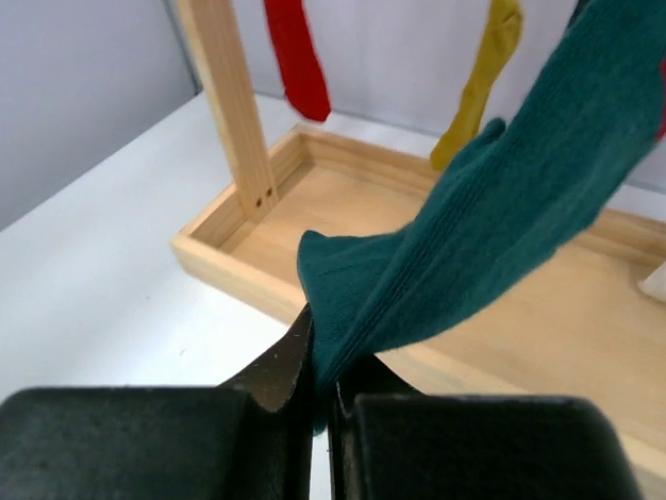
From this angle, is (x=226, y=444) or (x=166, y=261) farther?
(x=166, y=261)

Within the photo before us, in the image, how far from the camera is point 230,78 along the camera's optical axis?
382 mm

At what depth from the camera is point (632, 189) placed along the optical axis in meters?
0.490

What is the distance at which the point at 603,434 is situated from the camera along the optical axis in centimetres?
3.2

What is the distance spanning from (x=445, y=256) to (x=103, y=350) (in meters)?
0.419

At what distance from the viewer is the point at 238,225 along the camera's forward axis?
0.497 m

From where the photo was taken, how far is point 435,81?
570 millimetres

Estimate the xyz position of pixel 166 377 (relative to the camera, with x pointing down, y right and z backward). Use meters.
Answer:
(0.117, -0.154, -0.381)

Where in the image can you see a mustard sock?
(485, 75)

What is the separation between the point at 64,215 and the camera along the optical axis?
0.557m

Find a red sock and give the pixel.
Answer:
[294,53]

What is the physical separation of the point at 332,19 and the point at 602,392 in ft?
1.827

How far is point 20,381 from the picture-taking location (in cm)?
39.3

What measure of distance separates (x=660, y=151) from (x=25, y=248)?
2.544 ft

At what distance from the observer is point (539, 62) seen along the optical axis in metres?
0.482

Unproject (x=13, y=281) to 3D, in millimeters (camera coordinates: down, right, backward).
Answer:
(37, -377, -484)

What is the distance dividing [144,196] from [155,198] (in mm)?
20

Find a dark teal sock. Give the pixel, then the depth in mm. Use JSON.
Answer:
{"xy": [490, 239], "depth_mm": 84}

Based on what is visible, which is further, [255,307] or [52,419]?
[255,307]

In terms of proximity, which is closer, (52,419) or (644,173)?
(52,419)
